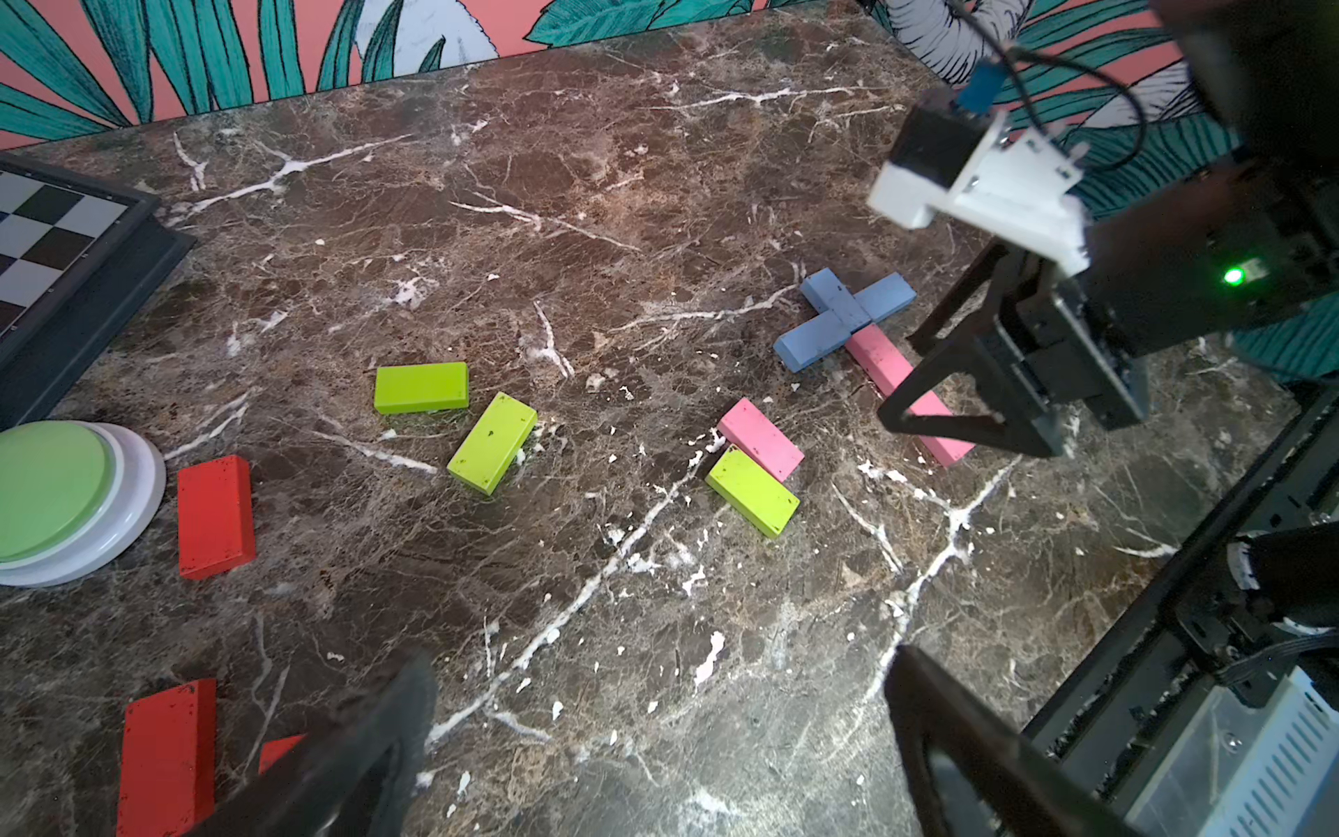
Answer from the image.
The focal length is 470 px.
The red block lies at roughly 0.27 m from the camera.
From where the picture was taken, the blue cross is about 0.41 m away.
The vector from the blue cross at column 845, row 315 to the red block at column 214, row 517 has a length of 0.46 m.
